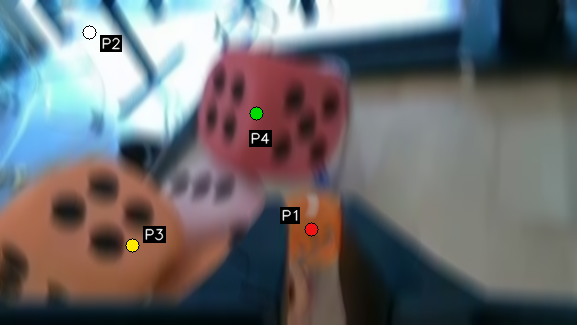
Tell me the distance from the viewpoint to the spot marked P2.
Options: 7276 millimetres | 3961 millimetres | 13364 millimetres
3961 millimetres

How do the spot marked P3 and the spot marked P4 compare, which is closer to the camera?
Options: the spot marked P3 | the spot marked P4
the spot marked P3

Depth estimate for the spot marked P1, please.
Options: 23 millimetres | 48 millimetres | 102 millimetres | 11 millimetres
102 millimetres

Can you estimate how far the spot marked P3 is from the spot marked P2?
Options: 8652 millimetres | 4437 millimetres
4437 millimetres

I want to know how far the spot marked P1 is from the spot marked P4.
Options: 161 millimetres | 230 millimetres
161 millimetres

